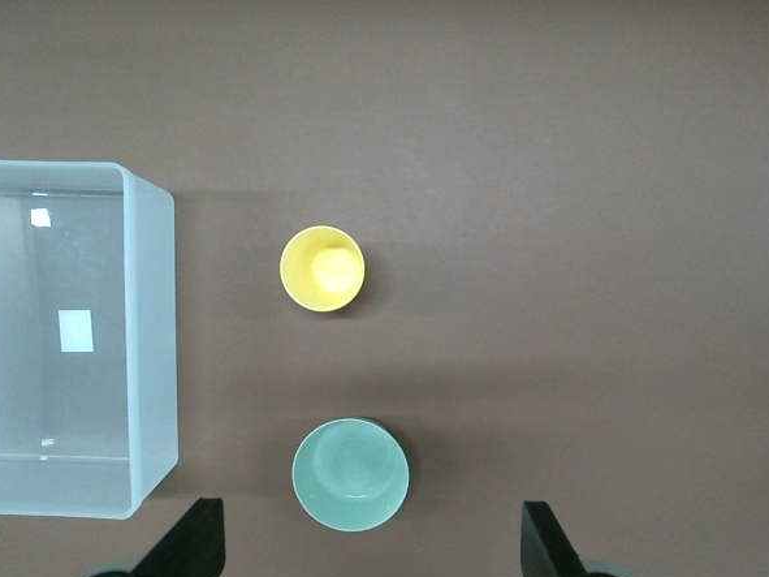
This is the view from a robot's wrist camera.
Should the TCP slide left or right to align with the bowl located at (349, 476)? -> left
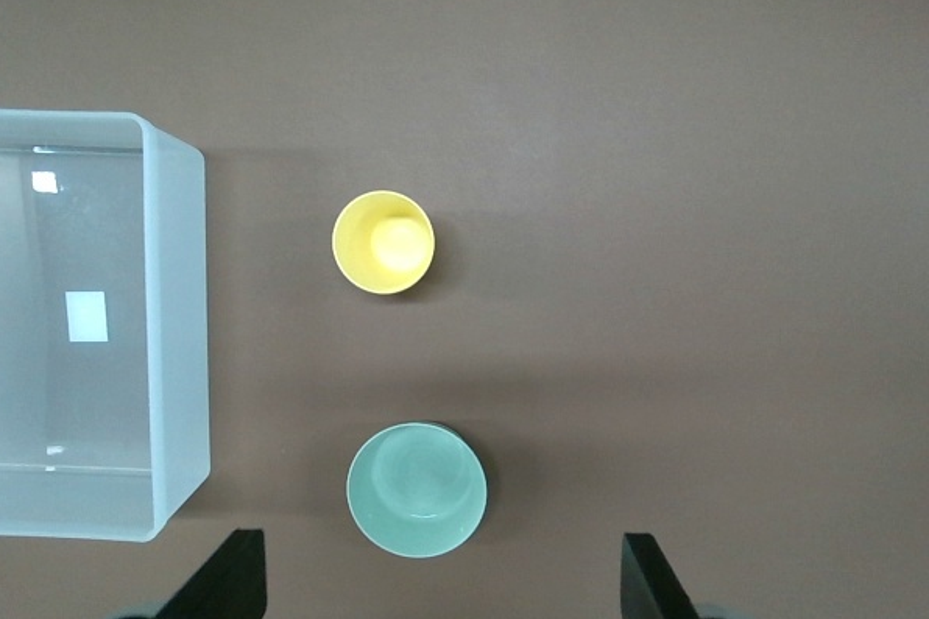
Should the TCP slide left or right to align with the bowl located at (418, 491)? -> left
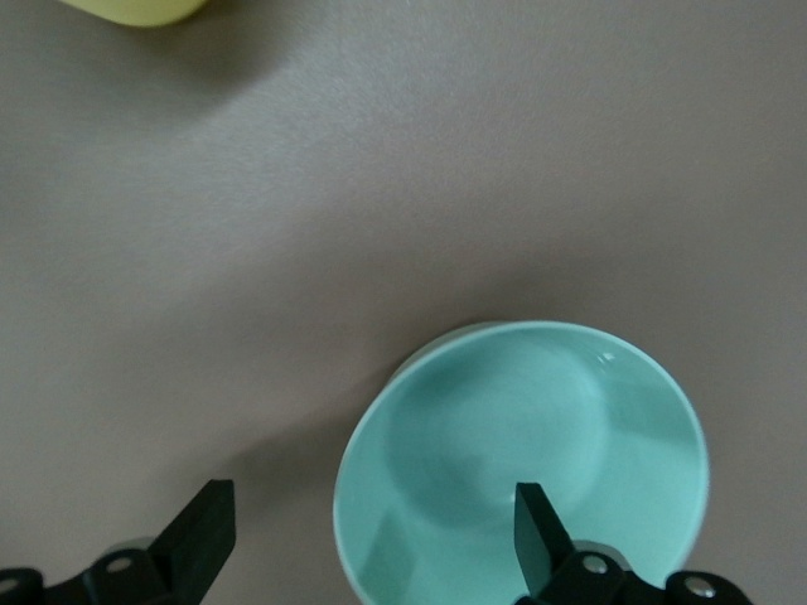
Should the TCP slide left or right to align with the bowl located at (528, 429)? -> right
